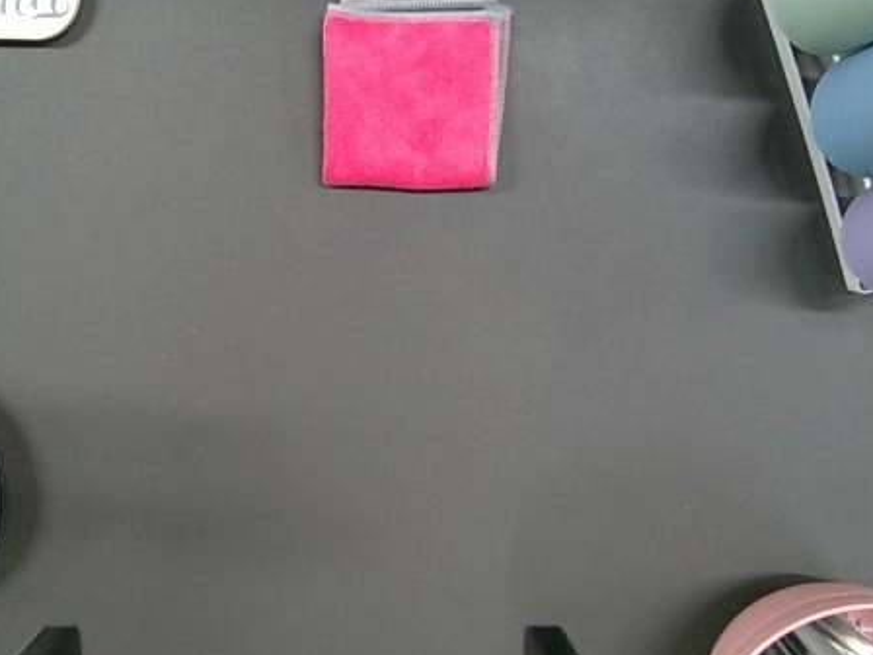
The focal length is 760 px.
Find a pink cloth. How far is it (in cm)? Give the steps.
Location: (414, 67)
Endpoints: (414, 190), (417, 1)
Span in pixels = √((417 - 414)² + (190 - 1)²) = 189 px
Real span ≈ 12.4 cm
Distance from the camera = focal length × real span / span in pixels = 760 × 12.4 / 189 = 49.9 cm
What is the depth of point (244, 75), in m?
0.527
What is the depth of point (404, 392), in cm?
56.8
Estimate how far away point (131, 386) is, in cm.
58.7
